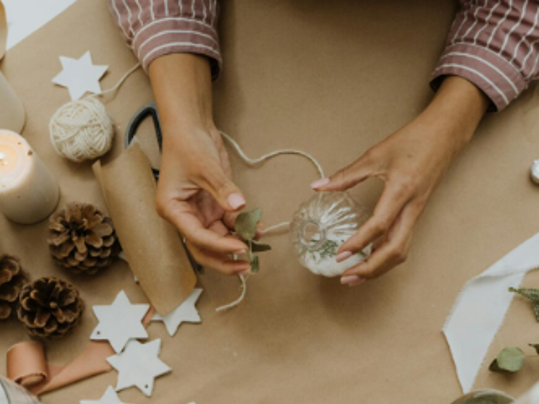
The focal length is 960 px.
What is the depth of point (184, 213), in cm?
72.6
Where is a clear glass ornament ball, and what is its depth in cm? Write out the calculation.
Location: (327, 232)
Opposite edges: (315, 273), (338, 192)
Size in pixels = √((338 − 315)² + (273 − 192)²) = 84 px
Real size ≈ 6.5 cm
Depth = focal length × real size / size in pixels = 960 × 6.5 / 84 = 74.3 cm
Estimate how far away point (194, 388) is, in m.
0.756
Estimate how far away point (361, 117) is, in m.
0.808
